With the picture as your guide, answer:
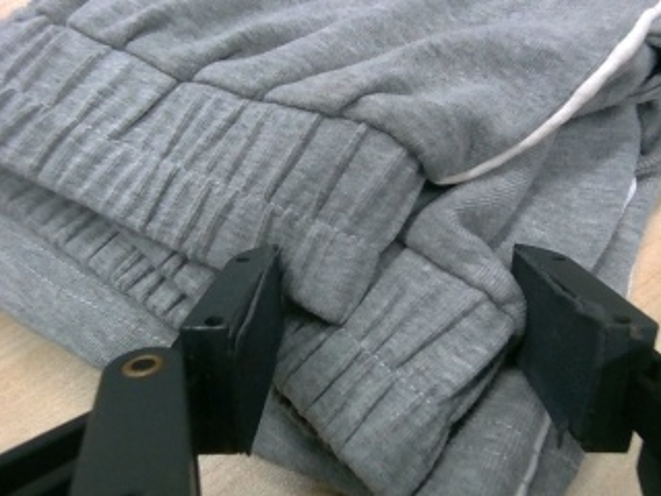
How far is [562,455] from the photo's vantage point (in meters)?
0.081

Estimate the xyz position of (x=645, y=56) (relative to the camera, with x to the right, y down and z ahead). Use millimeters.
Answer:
(67, -40, 90)

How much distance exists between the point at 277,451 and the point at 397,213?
5.2cm

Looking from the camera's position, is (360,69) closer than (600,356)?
No

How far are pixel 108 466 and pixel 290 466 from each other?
4.5cm

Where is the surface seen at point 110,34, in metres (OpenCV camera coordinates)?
(-0.058, -0.057, 0.123)

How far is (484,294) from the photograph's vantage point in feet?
0.266

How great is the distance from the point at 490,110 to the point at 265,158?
0.152ft

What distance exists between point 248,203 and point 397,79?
0.130 feet

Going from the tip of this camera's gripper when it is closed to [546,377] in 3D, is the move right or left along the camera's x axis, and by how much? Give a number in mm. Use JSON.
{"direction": "right", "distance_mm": 20}

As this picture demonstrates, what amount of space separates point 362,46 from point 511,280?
0.060m

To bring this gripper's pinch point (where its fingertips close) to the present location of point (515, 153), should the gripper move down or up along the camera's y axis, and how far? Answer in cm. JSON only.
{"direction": "up", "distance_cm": 2.6}

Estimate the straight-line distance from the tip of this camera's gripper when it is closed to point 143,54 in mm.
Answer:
87

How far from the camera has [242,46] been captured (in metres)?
0.113

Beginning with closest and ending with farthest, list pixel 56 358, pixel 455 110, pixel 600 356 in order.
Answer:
pixel 600 356 < pixel 455 110 < pixel 56 358

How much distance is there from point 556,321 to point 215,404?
0.182 feet

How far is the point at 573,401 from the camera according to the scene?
0.068 m

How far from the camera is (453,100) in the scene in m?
0.087

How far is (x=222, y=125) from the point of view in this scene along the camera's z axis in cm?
10.0

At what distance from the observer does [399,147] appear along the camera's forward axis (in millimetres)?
87

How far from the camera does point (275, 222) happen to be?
91 millimetres

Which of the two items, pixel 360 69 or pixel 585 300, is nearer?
pixel 585 300

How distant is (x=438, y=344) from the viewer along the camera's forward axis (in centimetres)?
7.9

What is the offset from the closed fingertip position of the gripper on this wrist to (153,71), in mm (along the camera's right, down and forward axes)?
(-61, -52, 2)

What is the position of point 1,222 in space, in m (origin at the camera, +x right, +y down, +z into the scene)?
(-0.081, -0.006, 0.116)

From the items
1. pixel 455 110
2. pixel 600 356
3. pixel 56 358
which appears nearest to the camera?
pixel 600 356

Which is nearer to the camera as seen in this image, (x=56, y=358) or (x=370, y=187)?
(x=370, y=187)
